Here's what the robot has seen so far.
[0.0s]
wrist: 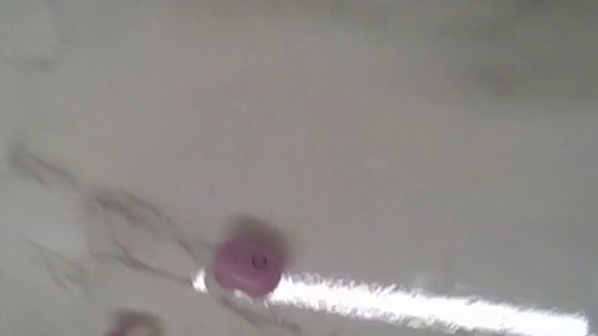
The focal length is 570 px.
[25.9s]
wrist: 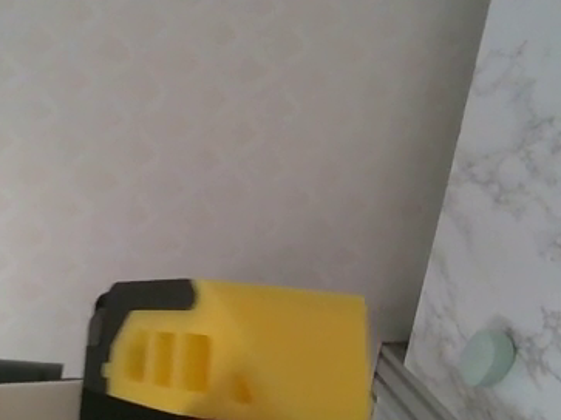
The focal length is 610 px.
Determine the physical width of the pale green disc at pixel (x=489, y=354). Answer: 50 millimetres.
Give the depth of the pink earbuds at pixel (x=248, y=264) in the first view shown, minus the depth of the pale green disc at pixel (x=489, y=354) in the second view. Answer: -381 millimetres.
